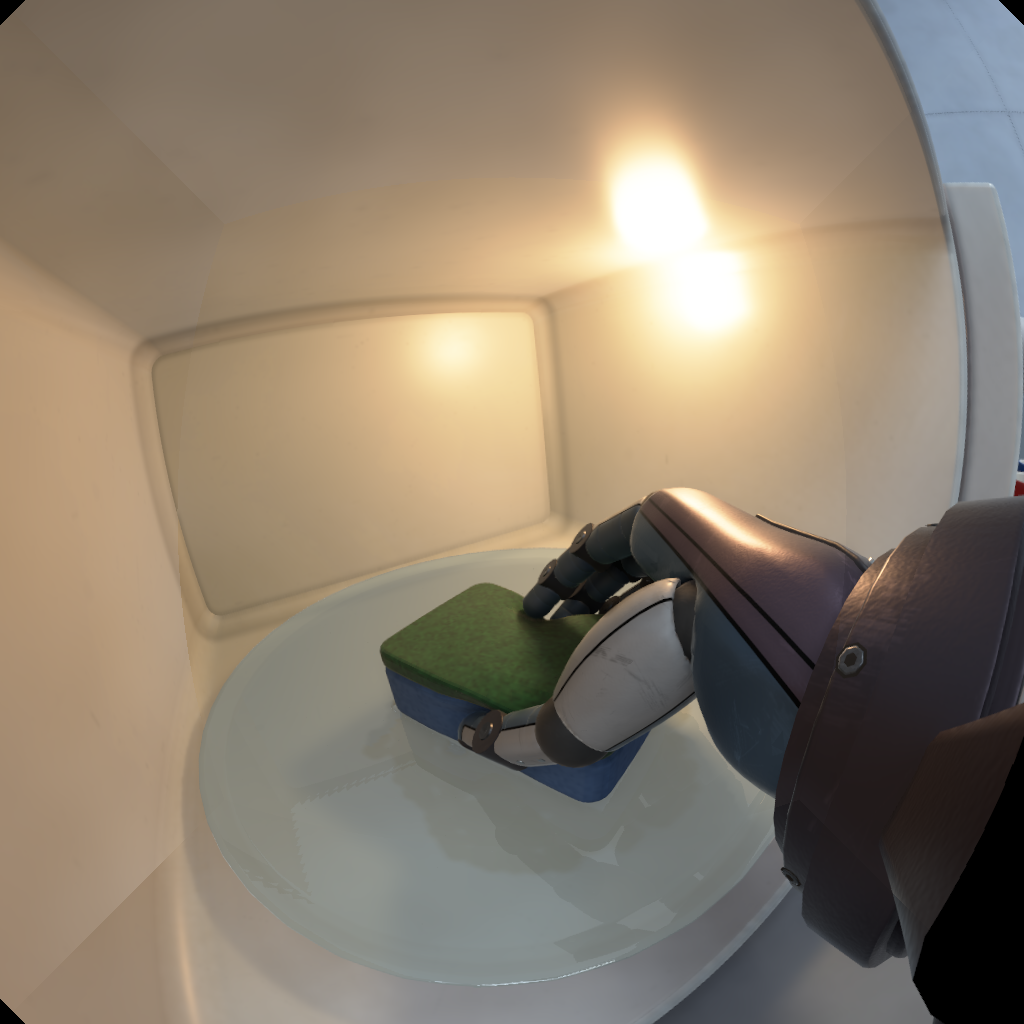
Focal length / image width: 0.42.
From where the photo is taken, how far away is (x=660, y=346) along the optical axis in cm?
23.8

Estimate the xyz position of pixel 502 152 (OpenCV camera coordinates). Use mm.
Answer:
(-3, -101, 90)

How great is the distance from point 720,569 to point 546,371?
29.3 centimetres

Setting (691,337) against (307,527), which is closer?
(691,337)

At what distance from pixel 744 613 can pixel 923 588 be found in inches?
1.20

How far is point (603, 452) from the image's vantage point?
0.31 m

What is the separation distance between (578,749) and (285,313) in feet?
0.89

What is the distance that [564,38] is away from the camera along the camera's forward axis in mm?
43

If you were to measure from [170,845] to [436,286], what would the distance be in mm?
310

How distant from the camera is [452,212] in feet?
0.43

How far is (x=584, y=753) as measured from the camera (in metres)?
0.08

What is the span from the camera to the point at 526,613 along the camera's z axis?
0.17m

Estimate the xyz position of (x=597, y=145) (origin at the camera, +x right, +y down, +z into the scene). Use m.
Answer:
(0.024, -0.103, 0.087)

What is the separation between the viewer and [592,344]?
0.943 feet

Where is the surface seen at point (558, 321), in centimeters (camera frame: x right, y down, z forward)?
(3.7, -15.0, 31.1)

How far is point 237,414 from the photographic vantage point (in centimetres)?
22.6

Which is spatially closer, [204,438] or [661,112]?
[661,112]

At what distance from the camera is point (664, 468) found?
262 millimetres

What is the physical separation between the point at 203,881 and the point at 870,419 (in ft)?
1.05

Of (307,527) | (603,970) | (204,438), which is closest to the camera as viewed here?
(603,970)

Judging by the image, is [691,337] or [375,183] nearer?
[375,183]

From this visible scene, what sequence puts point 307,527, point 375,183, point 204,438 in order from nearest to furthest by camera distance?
1. point 375,183
2. point 204,438
3. point 307,527

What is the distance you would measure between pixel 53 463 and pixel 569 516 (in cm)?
34.9
